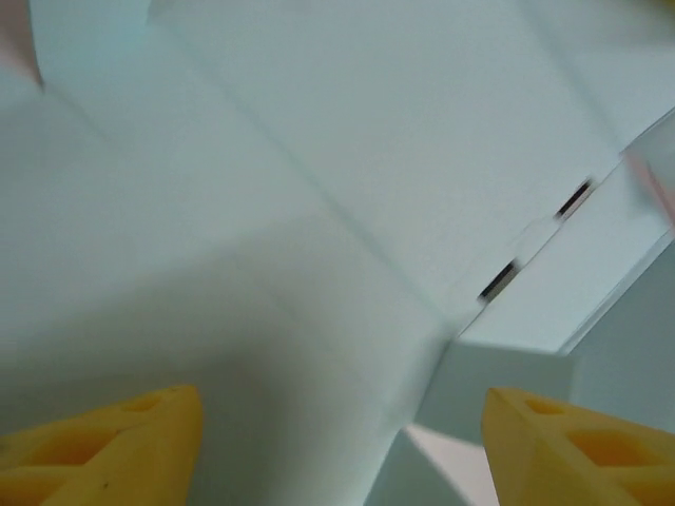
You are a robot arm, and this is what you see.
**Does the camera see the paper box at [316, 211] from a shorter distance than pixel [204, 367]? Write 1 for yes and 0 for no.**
0

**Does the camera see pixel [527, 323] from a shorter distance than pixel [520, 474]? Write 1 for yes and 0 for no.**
0

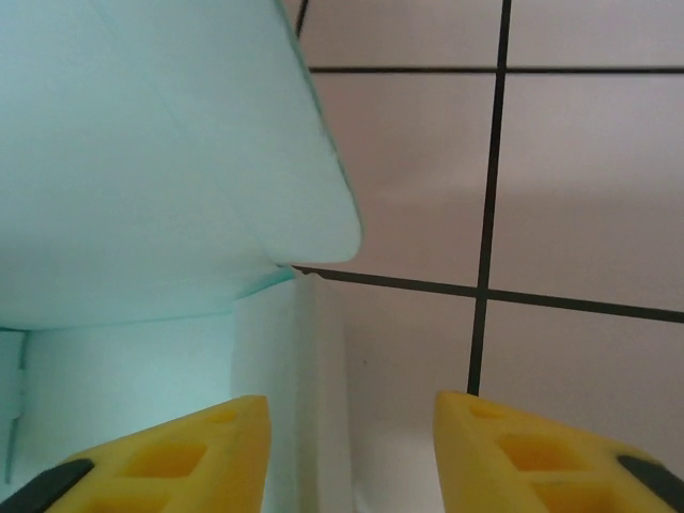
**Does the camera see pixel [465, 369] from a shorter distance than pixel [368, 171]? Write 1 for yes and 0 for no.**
1

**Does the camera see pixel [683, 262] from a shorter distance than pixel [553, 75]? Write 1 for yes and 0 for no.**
1

